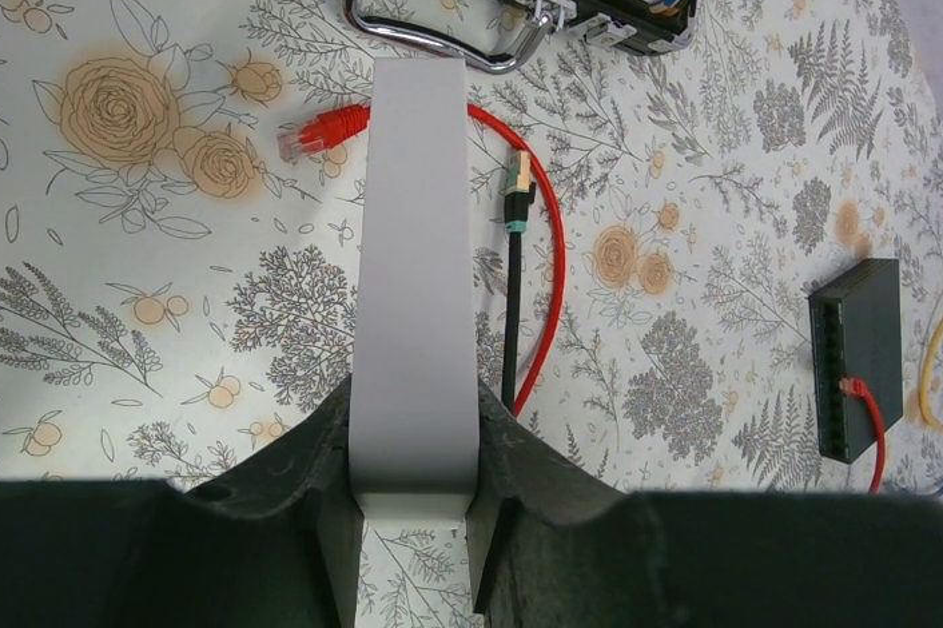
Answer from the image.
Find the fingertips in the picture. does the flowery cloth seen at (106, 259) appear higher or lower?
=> higher
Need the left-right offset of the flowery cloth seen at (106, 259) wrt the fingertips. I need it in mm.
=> left 121 millimeters
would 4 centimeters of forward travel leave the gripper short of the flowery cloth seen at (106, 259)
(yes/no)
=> yes
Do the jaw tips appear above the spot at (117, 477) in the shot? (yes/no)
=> yes
